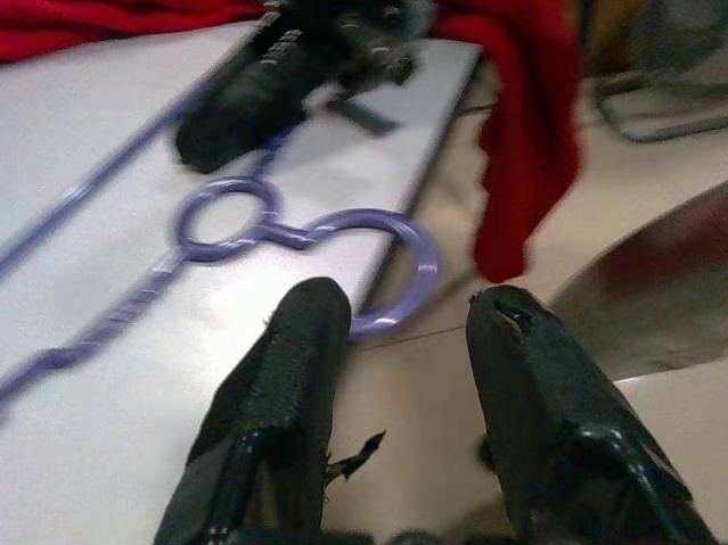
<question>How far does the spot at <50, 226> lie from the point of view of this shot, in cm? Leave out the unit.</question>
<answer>20.5</answer>
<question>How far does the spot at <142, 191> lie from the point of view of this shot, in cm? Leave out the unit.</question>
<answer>20.9</answer>
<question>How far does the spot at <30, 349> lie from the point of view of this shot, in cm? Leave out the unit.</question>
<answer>16.4</answer>
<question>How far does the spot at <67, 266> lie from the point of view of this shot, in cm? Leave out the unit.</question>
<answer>18.6</answer>
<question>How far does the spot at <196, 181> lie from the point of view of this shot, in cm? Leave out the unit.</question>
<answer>20.7</answer>
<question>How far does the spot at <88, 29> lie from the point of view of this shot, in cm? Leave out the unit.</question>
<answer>32.2</answer>
